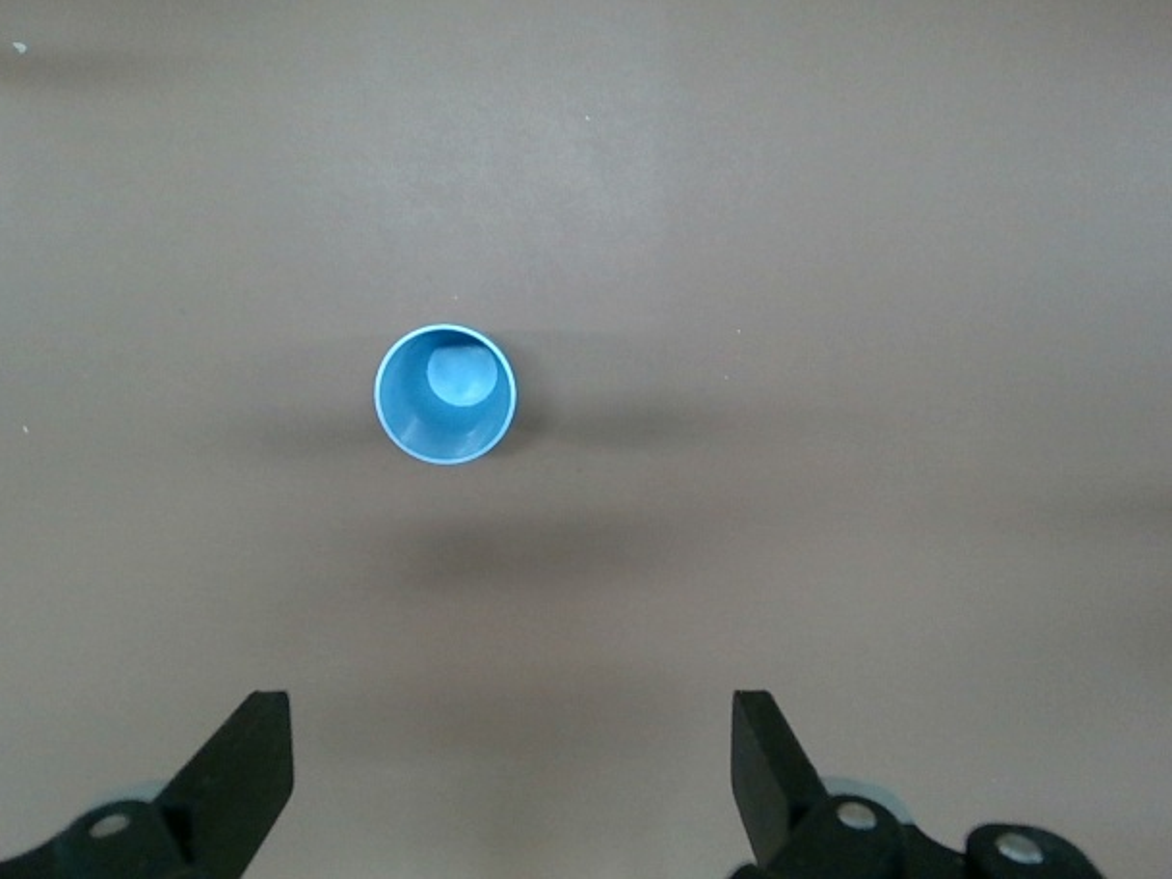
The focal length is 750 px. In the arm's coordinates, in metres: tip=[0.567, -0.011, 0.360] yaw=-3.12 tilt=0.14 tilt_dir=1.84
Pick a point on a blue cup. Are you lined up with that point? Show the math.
Blue cup: at (446, 386)
Spot straight below the gripper: (528, 397)
Error right in the image: about -0.057 m
Error up in the image: about 0.009 m
Image right, in the arm's axes = (cos(yaw), sin(yaw)) = (cos(-3.12), sin(-3.12)) = (-1.000, -0.022)
Image up, in the arm's axes = (-sin(yaw), cos(yaw)) = (0.022, -1.000)
Move = error right * image right + error up * image up = -0.057 * (-1.000, -0.022) + 0.009 * (0.022, -1.000) = (0.057, -0.008) m
Target = tip + move = (0.567, -0.011) + (0.057, -0.008) = (0.624, -0.019) m
Distance to move = sqrt(0.057^2 + (-0.008)^2) = 0.058 m
Lined up (within 0.02 m)? 0.058 >= 0.02, so no
